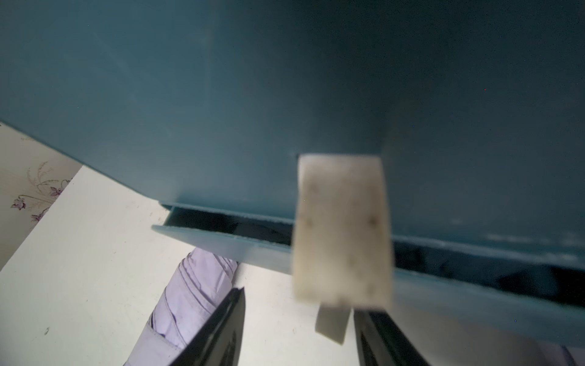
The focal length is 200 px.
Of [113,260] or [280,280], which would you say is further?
[113,260]

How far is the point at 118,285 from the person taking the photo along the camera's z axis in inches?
10.39

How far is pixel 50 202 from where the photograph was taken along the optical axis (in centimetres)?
42.9

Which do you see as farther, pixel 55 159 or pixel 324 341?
pixel 55 159

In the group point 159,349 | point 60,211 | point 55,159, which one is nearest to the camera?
point 159,349

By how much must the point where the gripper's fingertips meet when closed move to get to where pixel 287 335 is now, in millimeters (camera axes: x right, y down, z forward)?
(-7, 80, 91)

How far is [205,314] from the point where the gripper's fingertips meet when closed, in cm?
14.0

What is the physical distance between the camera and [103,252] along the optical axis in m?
0.299

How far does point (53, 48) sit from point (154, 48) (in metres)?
0.022

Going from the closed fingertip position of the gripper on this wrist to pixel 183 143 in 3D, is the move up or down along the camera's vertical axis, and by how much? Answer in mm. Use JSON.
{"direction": "up", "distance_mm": 59}

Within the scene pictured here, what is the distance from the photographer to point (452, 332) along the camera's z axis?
0.511ft

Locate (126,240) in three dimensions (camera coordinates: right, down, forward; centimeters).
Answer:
(-24.3, 7.9, 29.7)

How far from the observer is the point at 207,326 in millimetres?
70

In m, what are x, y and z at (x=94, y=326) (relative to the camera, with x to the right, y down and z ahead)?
(-0.240, 0.162, 0.247)

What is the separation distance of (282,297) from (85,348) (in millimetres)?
243

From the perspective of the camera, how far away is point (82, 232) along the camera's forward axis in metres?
0.334

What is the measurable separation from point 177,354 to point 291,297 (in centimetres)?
10.4

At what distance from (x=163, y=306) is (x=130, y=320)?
0.088 m

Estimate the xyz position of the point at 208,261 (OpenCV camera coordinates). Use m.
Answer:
(-0.086, 0.075, 0.207)

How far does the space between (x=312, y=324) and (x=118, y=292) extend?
0.822 ft

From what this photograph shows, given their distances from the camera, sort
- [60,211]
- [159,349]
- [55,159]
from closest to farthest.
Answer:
1. [159,349]
2. [60,211]
3. [55,159]

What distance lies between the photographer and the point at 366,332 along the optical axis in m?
0.077

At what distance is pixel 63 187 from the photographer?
447 mm

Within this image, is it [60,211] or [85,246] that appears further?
[60,211]

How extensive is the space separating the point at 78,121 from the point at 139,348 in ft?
0.701

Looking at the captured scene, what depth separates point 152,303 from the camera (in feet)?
0.784

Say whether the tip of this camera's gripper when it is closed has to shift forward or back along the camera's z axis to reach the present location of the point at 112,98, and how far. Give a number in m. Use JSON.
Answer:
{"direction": "back", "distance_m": 0.052}
